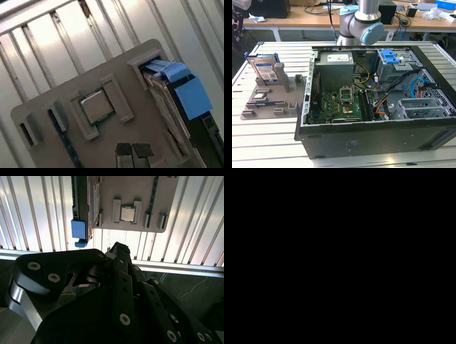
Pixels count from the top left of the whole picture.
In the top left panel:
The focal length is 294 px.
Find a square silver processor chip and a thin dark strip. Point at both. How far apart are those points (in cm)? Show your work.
Square silver processor chip: at (94, 106), depth: about 35.7 cm
Thin dark strip: at (69, 145), depth: about 35.2 cm
Difference across the image: about 5.6 cm
Depth difference = 35.7 - 35.2 = 0.5 cm
Straight-line distance = sqrt(difference across the image^2 + depth difference^2) = sqrt(5.6^2 + 0.5^2) = 5.6 cm
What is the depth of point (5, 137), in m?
0.371
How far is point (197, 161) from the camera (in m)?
0.240
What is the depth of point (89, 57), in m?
0.376
